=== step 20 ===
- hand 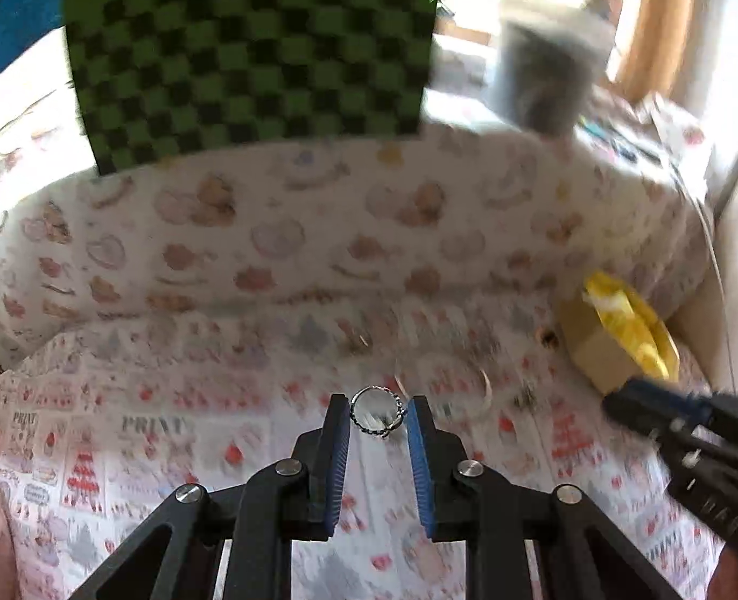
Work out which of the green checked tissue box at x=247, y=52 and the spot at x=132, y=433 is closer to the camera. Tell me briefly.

The closer one is the green checked tissue box at x=247, y=52.

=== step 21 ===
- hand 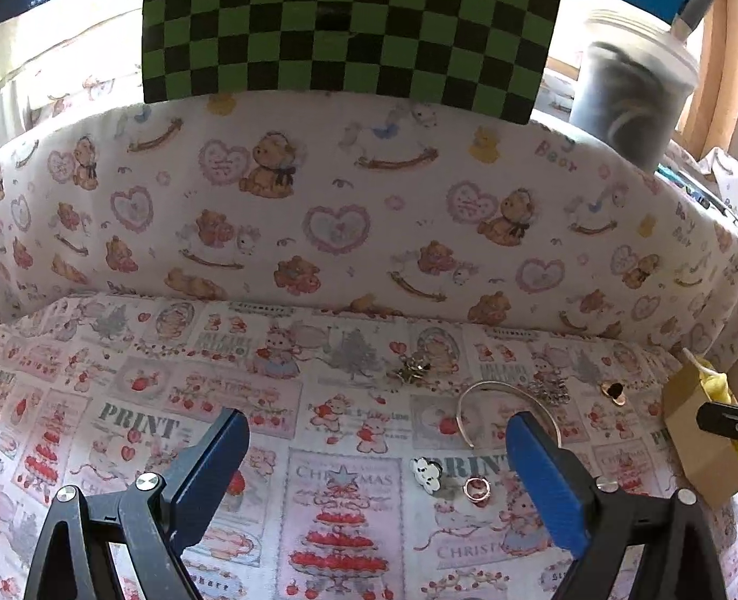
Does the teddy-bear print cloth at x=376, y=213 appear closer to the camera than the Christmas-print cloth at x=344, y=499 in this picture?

No.

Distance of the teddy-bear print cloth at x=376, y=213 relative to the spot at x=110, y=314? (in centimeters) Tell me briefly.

My estimate is 19.9 cm.

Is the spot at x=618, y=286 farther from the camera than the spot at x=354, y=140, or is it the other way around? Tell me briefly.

the spot at x=618, y=286

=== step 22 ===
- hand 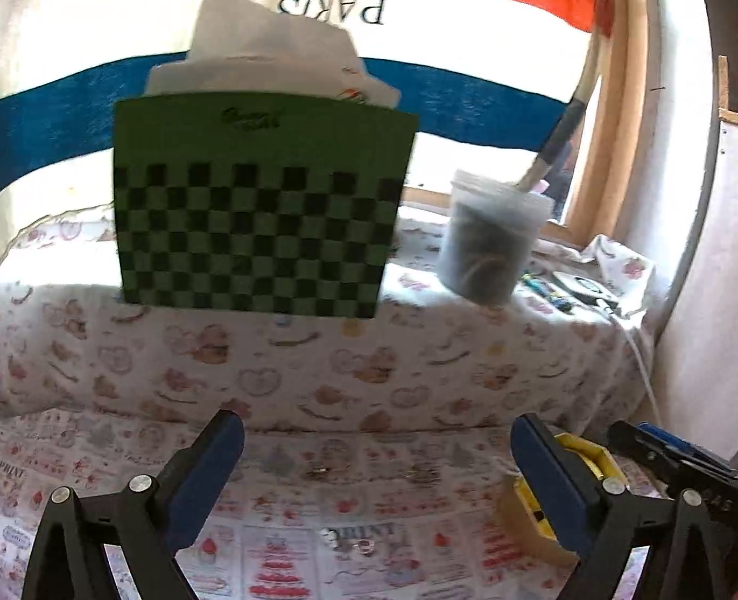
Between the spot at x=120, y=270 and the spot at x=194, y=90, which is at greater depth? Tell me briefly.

My answer is the spot at x=120, y=270.

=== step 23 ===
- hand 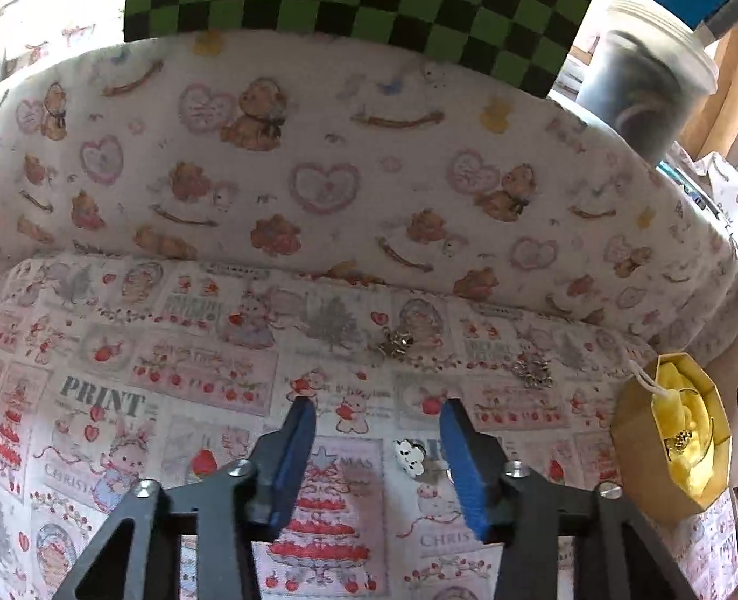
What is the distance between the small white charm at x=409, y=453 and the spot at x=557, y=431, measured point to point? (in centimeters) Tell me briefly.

Estimated: 9.9 cm.

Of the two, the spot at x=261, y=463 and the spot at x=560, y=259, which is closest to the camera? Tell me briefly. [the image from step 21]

The spot at x=261, y=463 sits closer.

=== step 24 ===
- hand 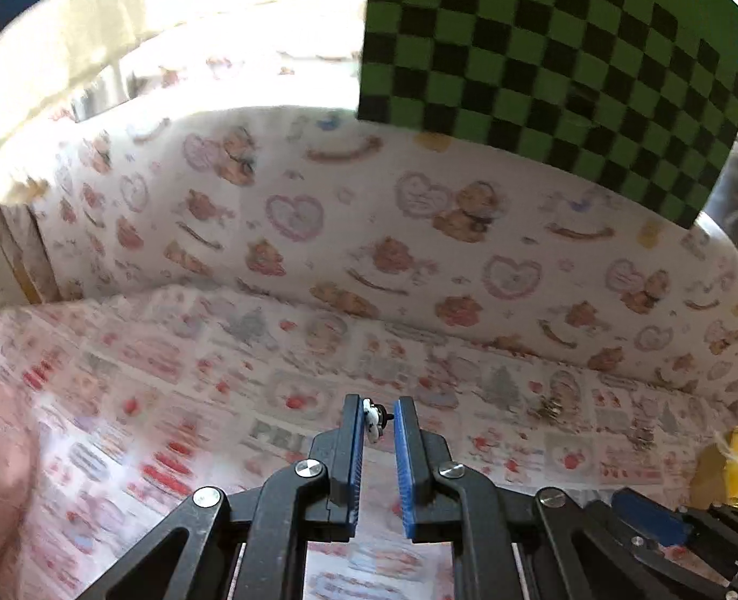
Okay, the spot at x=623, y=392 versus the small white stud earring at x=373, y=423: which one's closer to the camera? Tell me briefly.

Pretty sure it's the small white stud earring at x=373, y=423.

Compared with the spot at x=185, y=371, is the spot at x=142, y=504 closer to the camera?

Yes.

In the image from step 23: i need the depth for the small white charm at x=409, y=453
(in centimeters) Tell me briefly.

13.3 cm.

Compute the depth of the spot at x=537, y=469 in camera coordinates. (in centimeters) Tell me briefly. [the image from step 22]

About 8.0 cm.

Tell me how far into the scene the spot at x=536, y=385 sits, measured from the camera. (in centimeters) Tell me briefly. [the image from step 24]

Estimated at 19.9 cm.

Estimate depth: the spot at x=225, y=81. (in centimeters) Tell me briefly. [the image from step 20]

Close to 10.9 cm.

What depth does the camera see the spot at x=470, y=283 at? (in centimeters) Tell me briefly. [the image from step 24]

Somewhere near 18.9 cm.

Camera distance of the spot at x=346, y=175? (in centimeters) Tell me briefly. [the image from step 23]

15.3 cm, roughly.

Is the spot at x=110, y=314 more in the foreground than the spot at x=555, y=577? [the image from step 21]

No.

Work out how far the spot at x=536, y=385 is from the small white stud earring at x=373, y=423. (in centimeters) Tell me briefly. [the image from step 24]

Around 13.7 cm.

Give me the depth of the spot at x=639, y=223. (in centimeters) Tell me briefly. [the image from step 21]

The spot at x=639, y=223 sits about 16.0 cm away.

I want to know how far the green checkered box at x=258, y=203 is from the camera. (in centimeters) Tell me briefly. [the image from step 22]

Close to 16.4 cm.

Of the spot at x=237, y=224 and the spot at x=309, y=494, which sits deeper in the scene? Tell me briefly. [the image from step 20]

The spot at x=237, y=224.

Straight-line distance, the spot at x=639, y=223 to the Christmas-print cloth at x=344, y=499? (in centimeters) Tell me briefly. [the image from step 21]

Straight line: 23.8 cm.

